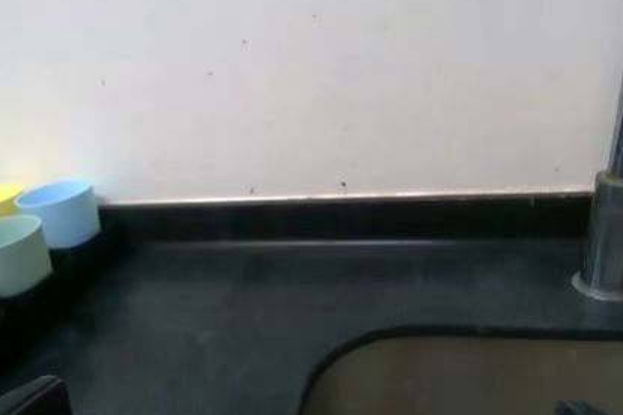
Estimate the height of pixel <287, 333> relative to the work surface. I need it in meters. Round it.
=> Approx. 0.00 metres
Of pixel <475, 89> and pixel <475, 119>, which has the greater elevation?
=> Pixel <475, 89>
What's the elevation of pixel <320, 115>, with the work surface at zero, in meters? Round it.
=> Approx. 0.13 metres
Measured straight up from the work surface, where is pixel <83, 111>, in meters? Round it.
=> Approx. 0.15 metres
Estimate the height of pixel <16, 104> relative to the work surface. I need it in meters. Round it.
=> Approx. 0.16 metres
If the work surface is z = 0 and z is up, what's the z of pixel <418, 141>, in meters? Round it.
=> Approx. 0.10 metres
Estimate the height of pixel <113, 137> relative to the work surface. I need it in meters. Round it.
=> Approx. 0.12 metres
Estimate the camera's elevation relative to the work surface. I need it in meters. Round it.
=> Approx. 0.24 metres
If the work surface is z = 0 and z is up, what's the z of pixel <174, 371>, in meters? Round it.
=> Approx. 0.00 metres
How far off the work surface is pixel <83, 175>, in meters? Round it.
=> Approx. 0.08 metres
